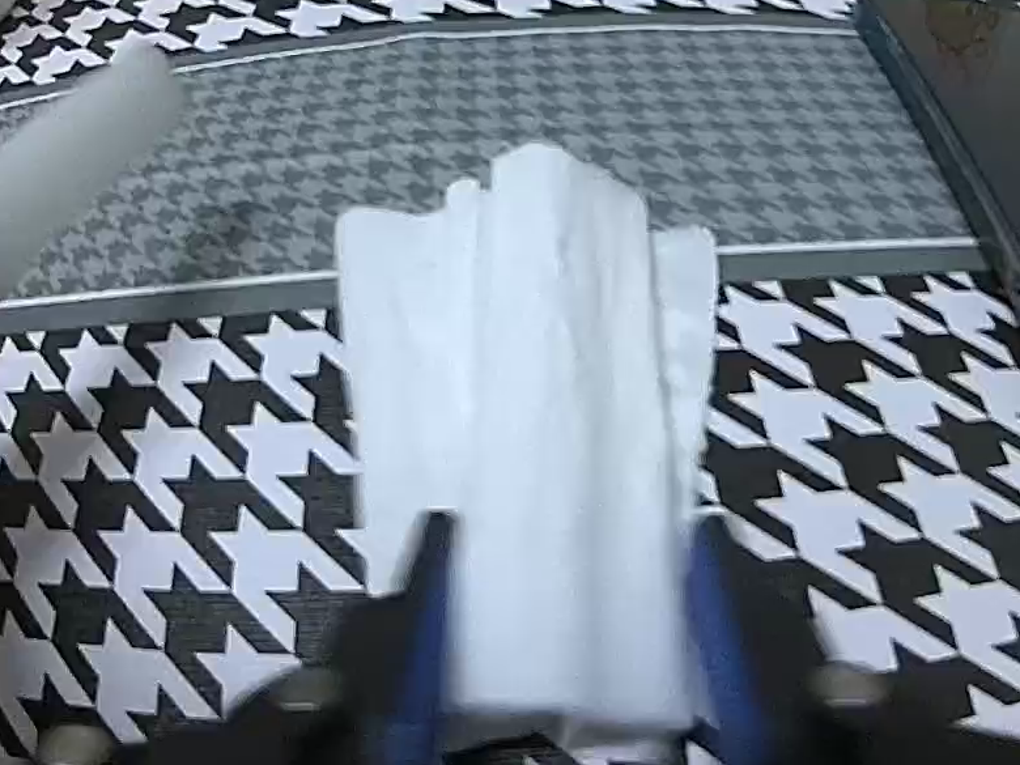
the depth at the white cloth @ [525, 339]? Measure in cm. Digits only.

13.0

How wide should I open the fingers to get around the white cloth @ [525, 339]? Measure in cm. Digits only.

6.0

